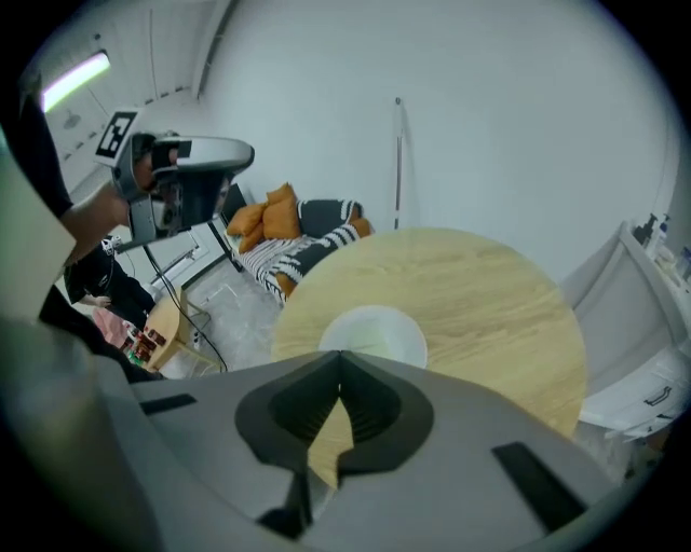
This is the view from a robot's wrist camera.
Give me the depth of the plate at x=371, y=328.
About 24 cm
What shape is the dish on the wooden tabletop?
Round
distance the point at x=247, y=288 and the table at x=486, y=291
About 201 cm
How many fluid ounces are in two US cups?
16 fluid ounces
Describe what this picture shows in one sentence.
A wide-angle view from a gripper shows a pale dish on a light wooden table in a white-walled room, with a cushioned sofa behind it and someone's hand holding a grey device on the left.
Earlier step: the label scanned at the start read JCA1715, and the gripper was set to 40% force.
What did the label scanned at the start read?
JCA1715
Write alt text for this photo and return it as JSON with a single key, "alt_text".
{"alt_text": "Fisheye view past a gripper of a round wooden table with a pale dish on it, with a sofa and orange cushions behind."}
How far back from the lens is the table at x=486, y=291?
About 24 cm
